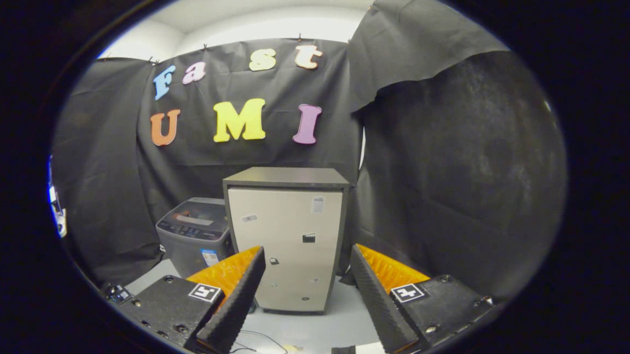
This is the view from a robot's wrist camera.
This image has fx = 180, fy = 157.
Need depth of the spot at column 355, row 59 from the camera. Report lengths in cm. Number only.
69.4
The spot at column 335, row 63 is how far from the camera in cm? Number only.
71.4
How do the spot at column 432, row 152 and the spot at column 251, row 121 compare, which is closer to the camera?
spot at column 432, row 152
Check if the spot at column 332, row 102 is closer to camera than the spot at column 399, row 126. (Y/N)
N
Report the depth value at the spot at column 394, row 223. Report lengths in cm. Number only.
71.2
